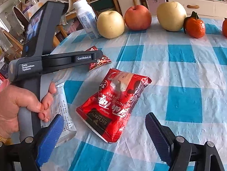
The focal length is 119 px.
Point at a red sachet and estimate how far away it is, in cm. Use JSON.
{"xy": [115, 102], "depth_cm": 16.5}
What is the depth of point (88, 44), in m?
0.355
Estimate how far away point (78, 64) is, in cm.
15.9
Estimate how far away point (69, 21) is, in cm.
157.8
